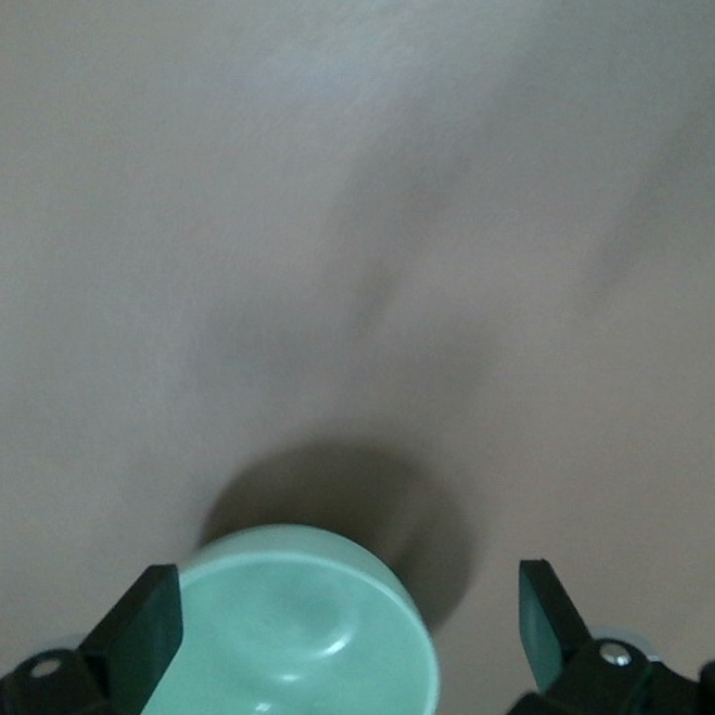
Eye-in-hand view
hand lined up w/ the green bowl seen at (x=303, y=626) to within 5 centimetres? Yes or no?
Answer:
No
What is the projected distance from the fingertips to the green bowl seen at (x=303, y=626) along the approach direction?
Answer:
9.9 centimetres
